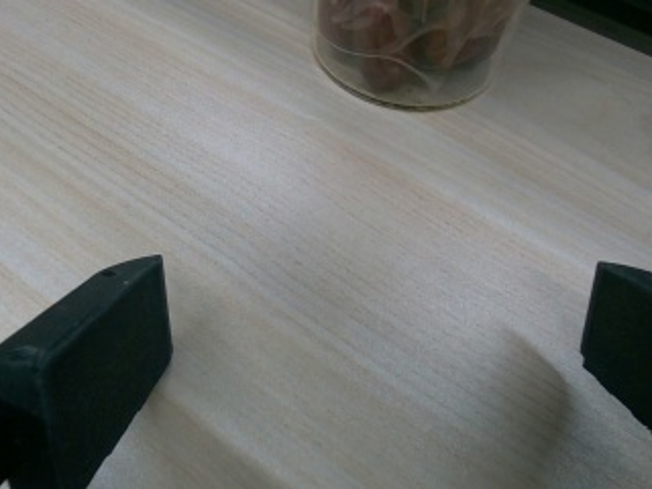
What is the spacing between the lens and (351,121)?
0.135m

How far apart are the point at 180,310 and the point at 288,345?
0.027 m

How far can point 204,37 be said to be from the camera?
0.491 feet

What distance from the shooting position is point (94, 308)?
0.062 meters

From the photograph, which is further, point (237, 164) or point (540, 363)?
point (237, 164)

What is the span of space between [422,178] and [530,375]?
0.059 metres

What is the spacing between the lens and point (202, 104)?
135 mm

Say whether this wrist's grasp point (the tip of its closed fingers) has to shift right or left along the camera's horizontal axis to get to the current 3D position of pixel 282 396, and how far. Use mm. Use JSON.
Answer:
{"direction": "left", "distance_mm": 21}

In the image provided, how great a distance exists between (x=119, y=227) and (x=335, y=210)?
5.5 centimetres

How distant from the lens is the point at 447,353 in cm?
10.1

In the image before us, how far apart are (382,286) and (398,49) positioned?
0.218ft

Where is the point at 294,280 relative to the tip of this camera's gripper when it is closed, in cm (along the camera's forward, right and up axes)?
(-0.4, -1.9, -0.2)

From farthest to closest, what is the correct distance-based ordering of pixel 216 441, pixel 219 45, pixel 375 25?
1. pixel 219 45
2. pixel 375 25
3. pixel 216 441

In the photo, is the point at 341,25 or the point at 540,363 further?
the point at 341,25

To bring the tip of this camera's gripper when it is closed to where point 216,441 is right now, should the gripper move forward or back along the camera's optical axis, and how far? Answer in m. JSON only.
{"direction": "back", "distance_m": 0.022}

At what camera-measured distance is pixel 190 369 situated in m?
0.097

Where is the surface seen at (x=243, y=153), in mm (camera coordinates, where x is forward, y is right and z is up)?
(127, -23, 26)

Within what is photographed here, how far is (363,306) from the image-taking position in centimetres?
10.6

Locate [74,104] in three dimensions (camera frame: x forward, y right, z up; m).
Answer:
(0.132, -0.075, 0.042)

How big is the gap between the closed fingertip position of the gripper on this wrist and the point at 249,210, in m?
0.035

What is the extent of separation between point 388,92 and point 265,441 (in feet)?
0.335

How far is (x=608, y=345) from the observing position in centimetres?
8.1

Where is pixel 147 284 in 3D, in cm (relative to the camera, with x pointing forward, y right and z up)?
(7.3, -2.9, -0.7)

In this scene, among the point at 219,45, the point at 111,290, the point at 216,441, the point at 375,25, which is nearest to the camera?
the point at 111,290

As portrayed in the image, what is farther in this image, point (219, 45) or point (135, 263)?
point (219, 45)

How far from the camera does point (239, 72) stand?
14.2cm

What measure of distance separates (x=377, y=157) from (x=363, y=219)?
2.2 cm
